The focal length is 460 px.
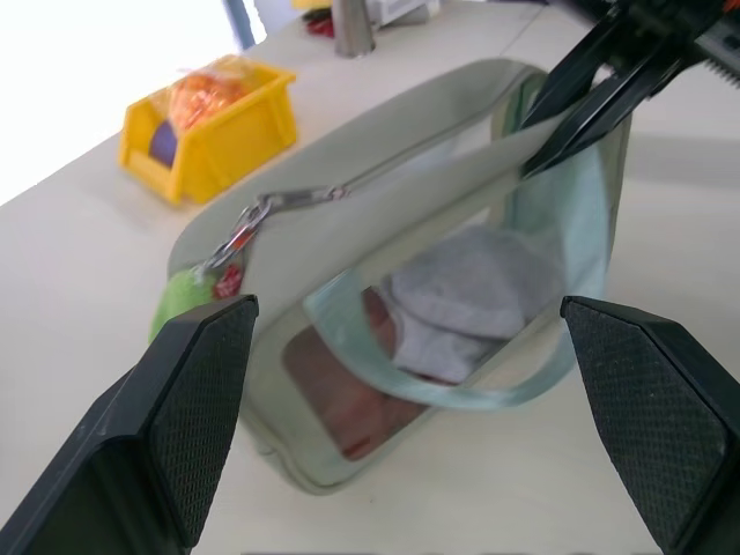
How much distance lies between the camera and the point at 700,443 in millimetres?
61

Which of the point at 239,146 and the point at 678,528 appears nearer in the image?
the point at 678,528

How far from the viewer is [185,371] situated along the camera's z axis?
6.6 cm

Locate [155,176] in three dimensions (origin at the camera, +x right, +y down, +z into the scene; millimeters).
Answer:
(-213, -103, 452)

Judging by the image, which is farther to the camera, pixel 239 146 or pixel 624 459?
pixel 239 146

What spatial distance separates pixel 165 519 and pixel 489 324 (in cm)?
23.8

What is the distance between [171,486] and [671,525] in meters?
0.07

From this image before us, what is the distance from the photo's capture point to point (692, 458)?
0.06 m

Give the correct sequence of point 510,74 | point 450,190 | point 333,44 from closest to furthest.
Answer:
point 450,190
point 510,74
point 333,44

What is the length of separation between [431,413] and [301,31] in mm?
687

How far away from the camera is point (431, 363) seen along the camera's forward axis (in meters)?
0.27

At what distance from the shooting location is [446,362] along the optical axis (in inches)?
10.73

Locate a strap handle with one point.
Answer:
[463,394]

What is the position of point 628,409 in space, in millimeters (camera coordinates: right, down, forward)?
(45, 23, 78)

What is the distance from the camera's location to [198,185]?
0.45m

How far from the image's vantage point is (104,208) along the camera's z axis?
48.6 centimetres

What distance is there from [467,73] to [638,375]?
0.20 metres

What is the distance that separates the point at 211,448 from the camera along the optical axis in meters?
0.08
